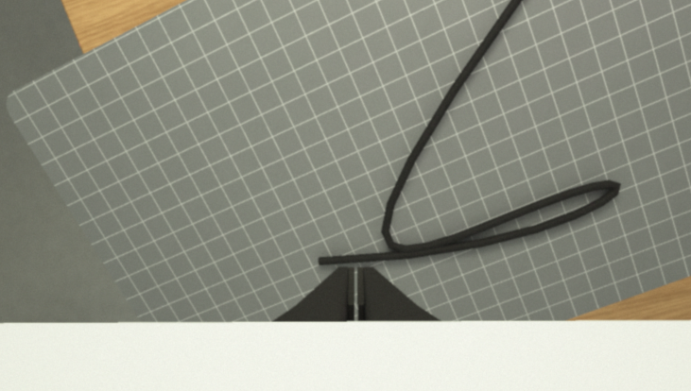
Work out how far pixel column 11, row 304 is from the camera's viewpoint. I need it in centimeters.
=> 121.6
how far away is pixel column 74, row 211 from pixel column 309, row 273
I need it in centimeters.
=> 19.8
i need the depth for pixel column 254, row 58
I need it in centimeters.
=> 35.2
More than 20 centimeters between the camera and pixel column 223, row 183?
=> Yes.
